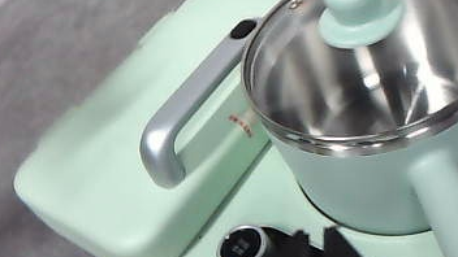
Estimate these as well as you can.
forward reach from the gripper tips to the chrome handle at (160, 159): 23.4 cm
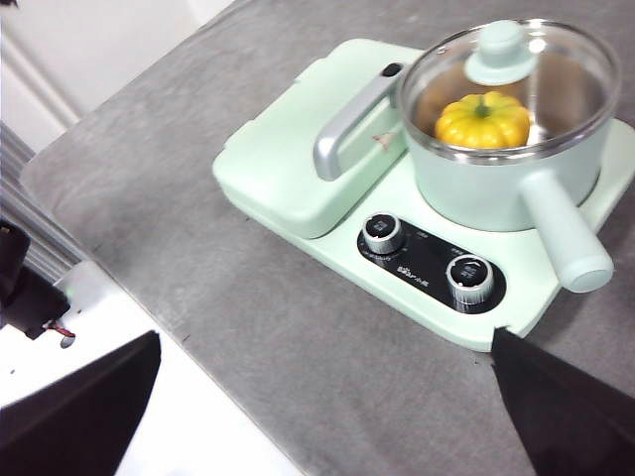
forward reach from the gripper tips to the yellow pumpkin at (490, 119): 28.5 cm
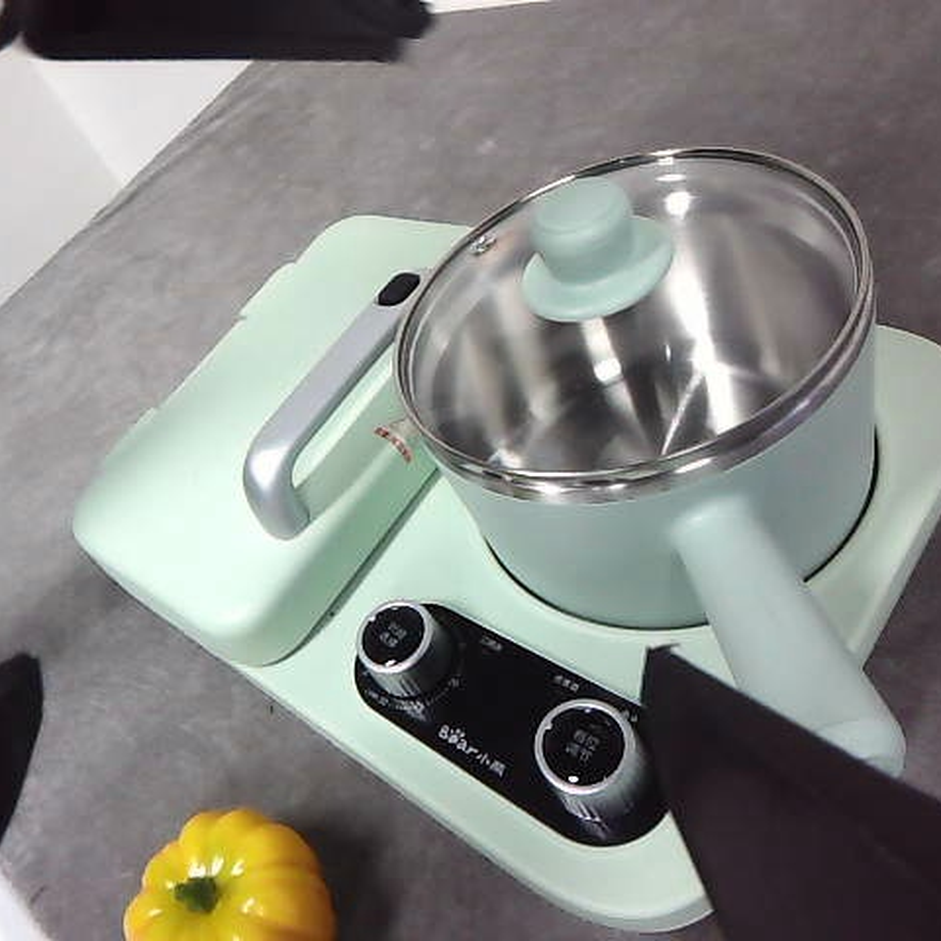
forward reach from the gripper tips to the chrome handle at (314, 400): 26.1 cm
